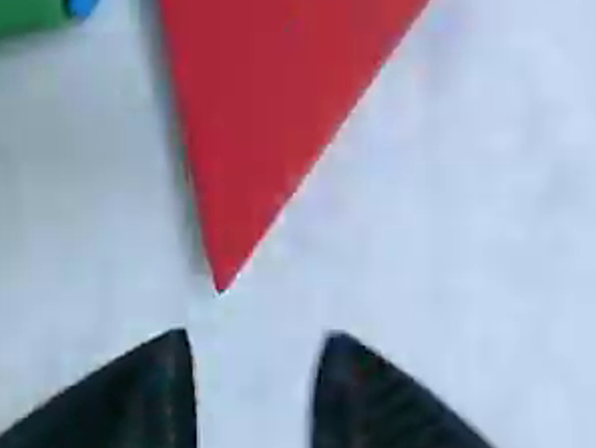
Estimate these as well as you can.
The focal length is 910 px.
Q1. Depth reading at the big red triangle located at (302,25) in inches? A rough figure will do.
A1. 7 inches

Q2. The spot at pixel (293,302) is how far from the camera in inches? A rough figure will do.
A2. 7 inches

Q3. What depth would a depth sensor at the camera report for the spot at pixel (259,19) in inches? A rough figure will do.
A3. 7 inches

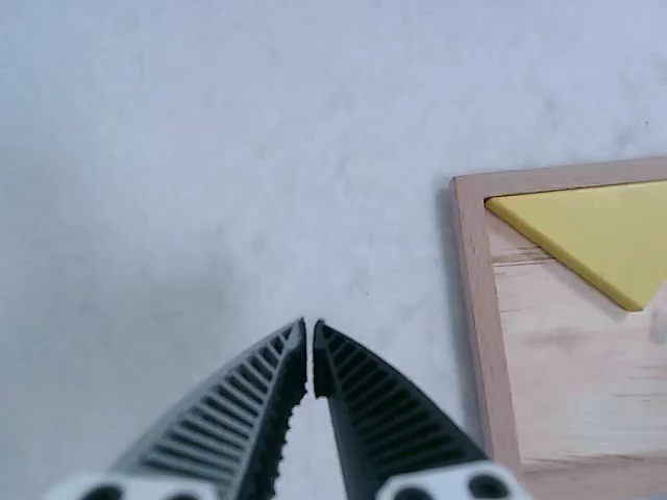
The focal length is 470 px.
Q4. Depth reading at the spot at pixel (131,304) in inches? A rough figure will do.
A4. 7 inches

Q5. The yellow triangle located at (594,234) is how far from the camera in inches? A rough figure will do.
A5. 7 inches

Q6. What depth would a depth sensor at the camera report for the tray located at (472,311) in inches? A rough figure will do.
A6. 7 inches

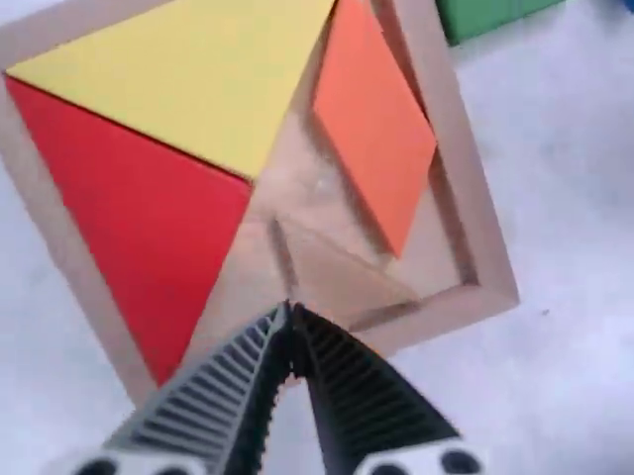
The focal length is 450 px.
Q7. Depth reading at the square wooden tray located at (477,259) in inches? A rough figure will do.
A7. 5 inches

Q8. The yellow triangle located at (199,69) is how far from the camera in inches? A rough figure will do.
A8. 4 inches

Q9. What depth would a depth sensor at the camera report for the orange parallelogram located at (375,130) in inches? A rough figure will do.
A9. 5 inches

